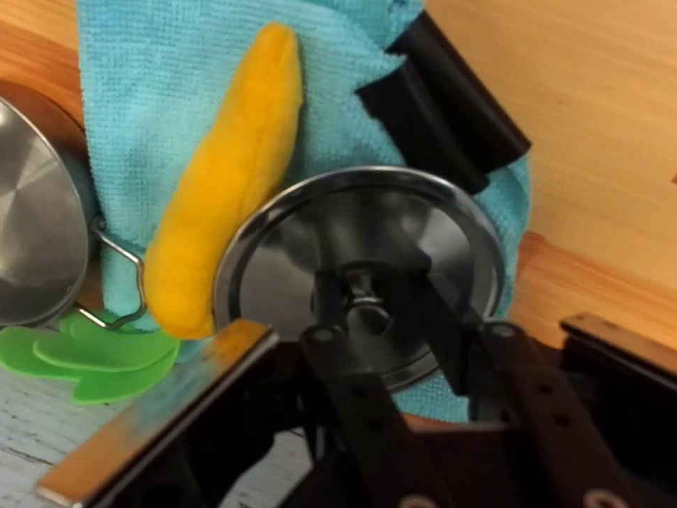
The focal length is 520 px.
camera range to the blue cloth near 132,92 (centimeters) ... 17
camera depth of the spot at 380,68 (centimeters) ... 15
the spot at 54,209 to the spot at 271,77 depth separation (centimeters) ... 5
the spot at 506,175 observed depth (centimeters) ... 16
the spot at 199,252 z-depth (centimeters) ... 15
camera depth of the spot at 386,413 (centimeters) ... 9
